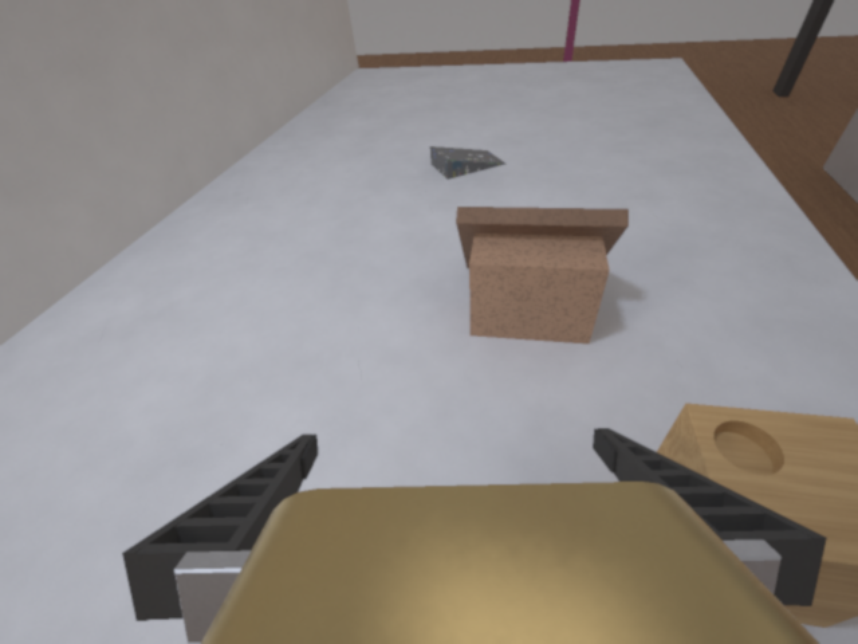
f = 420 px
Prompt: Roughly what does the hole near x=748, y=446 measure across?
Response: 0.9 inches.

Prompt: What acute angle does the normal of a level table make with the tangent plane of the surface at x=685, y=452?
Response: 0 deg.

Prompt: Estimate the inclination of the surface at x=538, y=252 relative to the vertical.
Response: 90 deg.

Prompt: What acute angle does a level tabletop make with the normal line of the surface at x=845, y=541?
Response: 90 deg.

